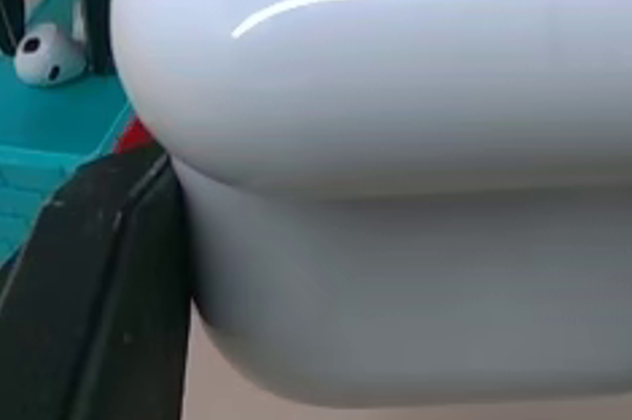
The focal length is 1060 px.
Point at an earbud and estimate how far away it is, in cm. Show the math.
Pixel: (47, 57)
Opposite edges: (17, 53), (84, 53)
Size in the image = 84 - 17 = 67 px
Real size ≈ 1.5 cm
Distance from the camera = focal length * real size / size in the image = 1060 * 1.5 / 67 = 23.7 cm
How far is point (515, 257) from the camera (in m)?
0.086
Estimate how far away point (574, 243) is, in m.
0.085
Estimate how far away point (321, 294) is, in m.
0.087
